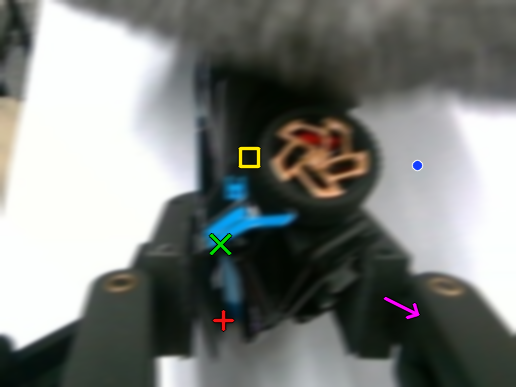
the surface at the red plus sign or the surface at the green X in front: The surface at the green X.
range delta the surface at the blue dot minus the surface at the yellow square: 0.071 meters.
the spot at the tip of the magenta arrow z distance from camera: 0.065 meters.
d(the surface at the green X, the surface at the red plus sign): 0.036 meters.
